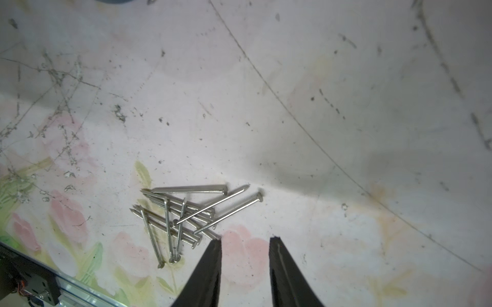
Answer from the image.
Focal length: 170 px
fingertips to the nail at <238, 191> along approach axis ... 4.1 cm
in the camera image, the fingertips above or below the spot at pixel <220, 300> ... above
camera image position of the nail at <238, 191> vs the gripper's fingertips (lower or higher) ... higher
